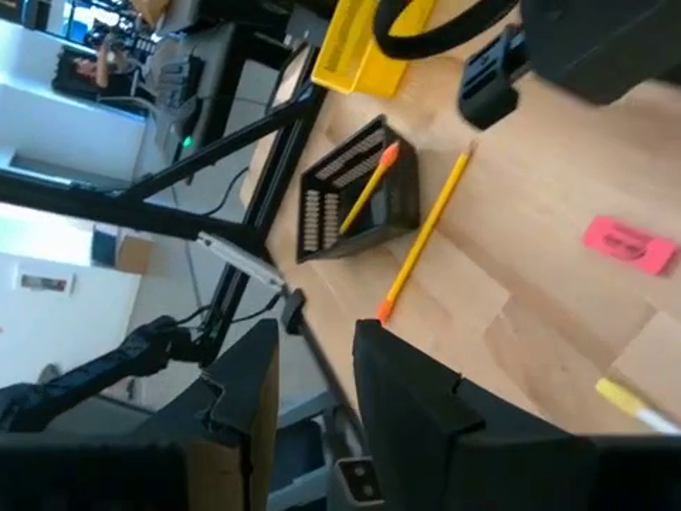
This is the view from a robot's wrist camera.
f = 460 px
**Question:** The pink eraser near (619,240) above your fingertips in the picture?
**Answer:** yes

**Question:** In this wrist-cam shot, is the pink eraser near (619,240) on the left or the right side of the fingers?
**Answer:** right

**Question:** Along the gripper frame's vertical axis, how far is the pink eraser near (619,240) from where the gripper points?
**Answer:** down: 1.1 inches

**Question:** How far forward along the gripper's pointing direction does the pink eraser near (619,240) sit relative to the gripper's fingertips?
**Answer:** 6.4 inches

